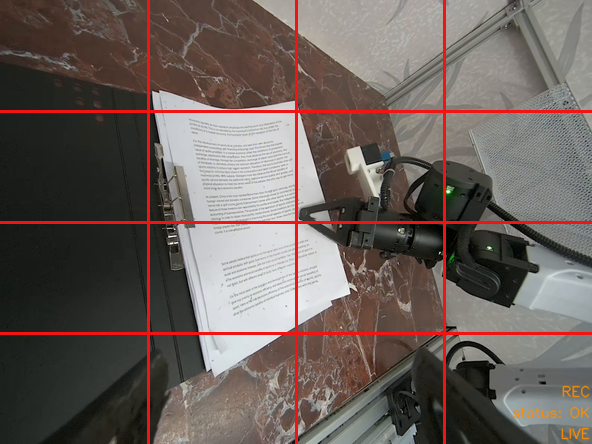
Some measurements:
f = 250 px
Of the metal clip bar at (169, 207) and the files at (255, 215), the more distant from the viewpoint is the files.
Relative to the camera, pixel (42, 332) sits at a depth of 19 cm.
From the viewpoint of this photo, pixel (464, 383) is 8 cm away.
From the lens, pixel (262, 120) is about 42 cm away.
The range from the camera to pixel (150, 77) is 31 cm.
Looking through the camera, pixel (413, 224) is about 35 cm away.
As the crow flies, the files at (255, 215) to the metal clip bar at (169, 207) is 12 cm.
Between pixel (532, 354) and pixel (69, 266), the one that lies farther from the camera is pixel (532, 354).
